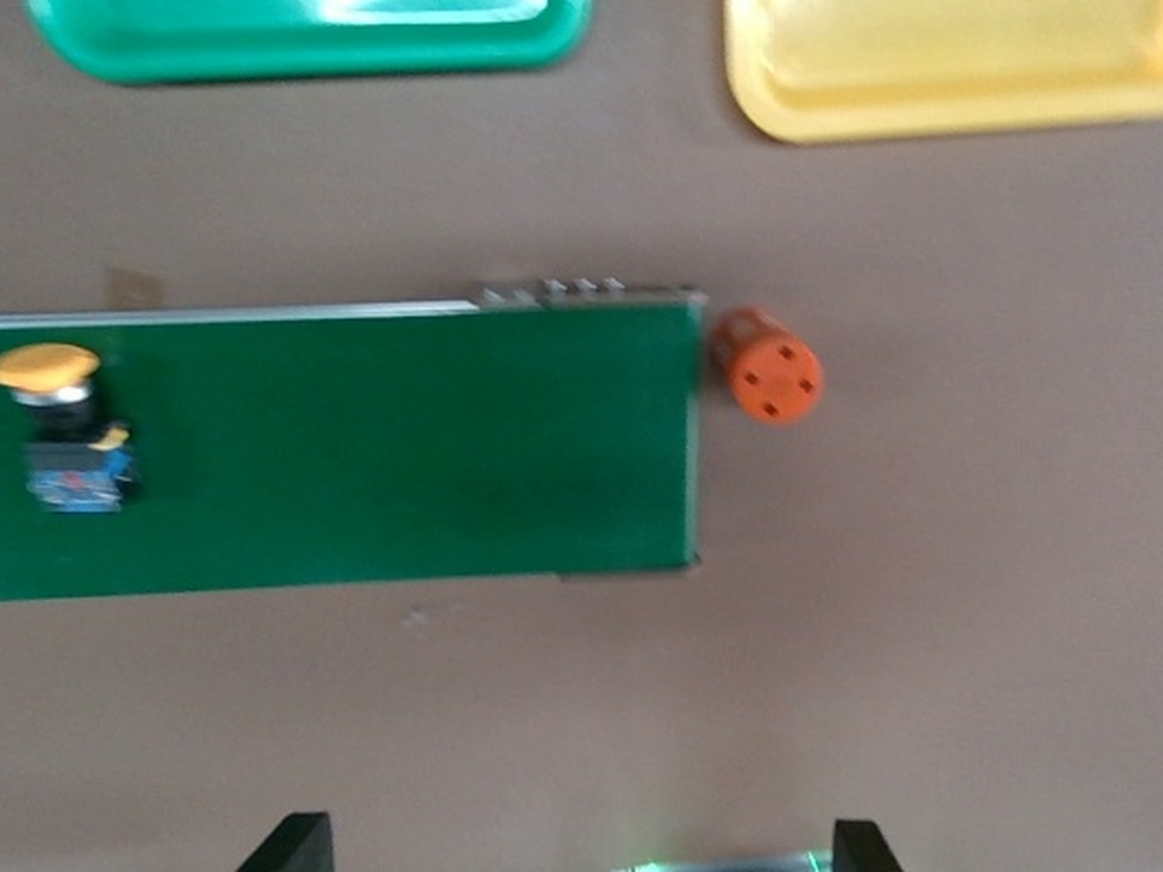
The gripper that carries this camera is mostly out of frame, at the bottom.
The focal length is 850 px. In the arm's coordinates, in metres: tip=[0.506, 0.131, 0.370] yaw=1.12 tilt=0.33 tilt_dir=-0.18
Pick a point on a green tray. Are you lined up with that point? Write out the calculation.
Green tray: at (130, 42)
Spot straight below the gripper: (567, 401)
Error right in the image ≈ -0.200 m
Error up in the image ≈ 0.168 m
Image right, in the arm's axes = (cos(yaw), sin(yaw)) = (cos(1.12), sin(1.12)) = (0.436, 0.900)
Image up, in the arm's axes = (-sin(yaw), cos(yaw)) = (-0.900, 0.436)
Move = error right * image right + error up * image up = -0.200 * (0.436, 0.900) + 0.168 * (-0.900, 0.436) = (-0.238, -0.107) m
Target = tip + move = (0.506, 0.131) + (-0.238, -0.107) = (0.268, 0.024) m
Distance to move = sqrt((-0.238)^2 + (-0.107)^2) = 0.261 m
Lined up (within 0.02 m)? 0.261 >= 0.02, so no
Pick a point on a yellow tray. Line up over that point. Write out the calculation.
Yellow tray: at (821, 66)
Spot straight below the gripper: (567, 401)
Error right in the image ≈ 0.140 m
Error up in the image ≈ 0.159 m
Image right, in the arm's axes = (cos(yaw), sin(yaw)) = (cos(1.12), sin(1.12)) = (0.436, 0.900)
Image up, in the arm's axes = (-sin(yaw), cos(yaw)) = (-0.900, 0.436)
Move = error right * image right + error up * image up = 0.140 * (0.436, 0.900) + 0.159 * (-0.900, 0.436) = (-0.082, 0.195) m
Target = tip + move = (0.506, 0.131) + (-0.082, 0.195) = (0.424, 0.326) m
Distance to move = sqrt((-0.082)^2 + 0.195^2) = 0.212 m
Lined up already (within 0.02 m)? 0.212 >= 0.02, so no
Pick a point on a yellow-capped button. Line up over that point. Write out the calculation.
Yellow-capped button: at (38, 367)
Spot straight below the gripper: (567, 401)
Error right in the image ≈ -0.247 m
Error up in the image ≈ 0.028 m
Image right, in the arm's axes = (cos(yaw), sin(yaw)) = (cos(1.12), sin(1.12)) = (0.436, 0.900)
Image up, in the arm's axes = (-sin(yaw), cos(yaw)) = (-0.900, 0.436)
Move = error right * image right + error up * image up = -0.247 * (0.436, 0.900) + 0.028 * (-0.900, 0.436) = (-0.133, -0.210) m
Target = tip + move = (0.506, 0.131) + (-0.133, -0.210) = (0.373, -0.079) m
Distance to move = sqrt((-0.133)^2 + (-0.210)^2) = 0.249 m
Lined up already (within 0.02 m)? 0.249 >= 0.02, so no
